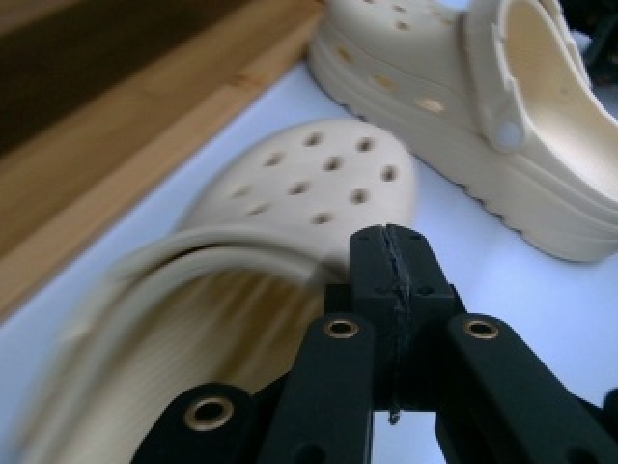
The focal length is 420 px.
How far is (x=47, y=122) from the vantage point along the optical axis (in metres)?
0.265

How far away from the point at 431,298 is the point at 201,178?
20.4 cm

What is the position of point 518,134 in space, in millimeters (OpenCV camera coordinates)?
(116, -54, 222)

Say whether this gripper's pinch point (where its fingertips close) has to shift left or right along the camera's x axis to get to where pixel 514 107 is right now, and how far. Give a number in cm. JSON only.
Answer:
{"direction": "right", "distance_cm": 9.1}

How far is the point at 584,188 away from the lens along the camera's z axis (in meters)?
0.212

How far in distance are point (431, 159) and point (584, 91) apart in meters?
0.105

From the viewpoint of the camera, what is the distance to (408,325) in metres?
0.079

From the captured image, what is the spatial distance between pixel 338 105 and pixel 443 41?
0.092 metres

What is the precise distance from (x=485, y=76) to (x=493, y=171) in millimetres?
56

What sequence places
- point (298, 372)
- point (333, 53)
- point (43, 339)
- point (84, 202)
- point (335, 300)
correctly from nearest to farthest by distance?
point (298, 372) → point (335, 300) → point (43, 339) → point (84, 202) → point (333, 53)

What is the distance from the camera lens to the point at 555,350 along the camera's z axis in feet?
0.701

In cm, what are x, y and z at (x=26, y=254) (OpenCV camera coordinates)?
(-13.5, 1.1, 21.4)

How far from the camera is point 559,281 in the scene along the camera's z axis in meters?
0.238

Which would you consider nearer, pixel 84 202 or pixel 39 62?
pixel 84 202

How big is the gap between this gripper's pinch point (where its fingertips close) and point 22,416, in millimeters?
166

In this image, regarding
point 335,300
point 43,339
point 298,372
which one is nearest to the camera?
point 298,372

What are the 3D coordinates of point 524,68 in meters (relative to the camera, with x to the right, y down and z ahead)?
(0.142, -0.108, 0.262)

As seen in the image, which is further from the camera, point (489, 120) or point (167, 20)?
point (167, 20)

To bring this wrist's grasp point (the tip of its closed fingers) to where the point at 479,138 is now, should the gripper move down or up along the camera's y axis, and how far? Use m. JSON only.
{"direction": "up", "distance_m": 0.064}

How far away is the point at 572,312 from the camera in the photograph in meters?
0.228

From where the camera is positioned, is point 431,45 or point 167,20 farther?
point 167,20

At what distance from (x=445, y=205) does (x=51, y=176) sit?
23.0 centimetres

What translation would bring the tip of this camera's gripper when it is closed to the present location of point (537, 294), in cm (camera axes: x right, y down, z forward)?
(11.3, 2.9, 12.0)

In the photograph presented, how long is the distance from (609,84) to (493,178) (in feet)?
0.753

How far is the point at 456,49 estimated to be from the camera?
0.762 ft

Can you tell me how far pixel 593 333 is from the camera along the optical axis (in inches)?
8.70

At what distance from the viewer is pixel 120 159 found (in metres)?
0.254
